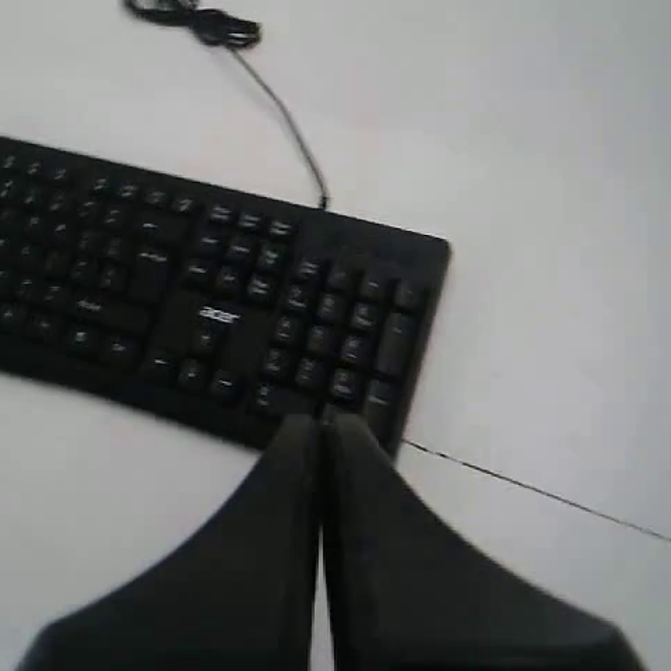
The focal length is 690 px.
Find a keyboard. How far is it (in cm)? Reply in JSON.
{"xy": [220, 311], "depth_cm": 38.8}
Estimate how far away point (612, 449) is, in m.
0.35
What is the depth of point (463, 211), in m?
0.42
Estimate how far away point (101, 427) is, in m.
0.39
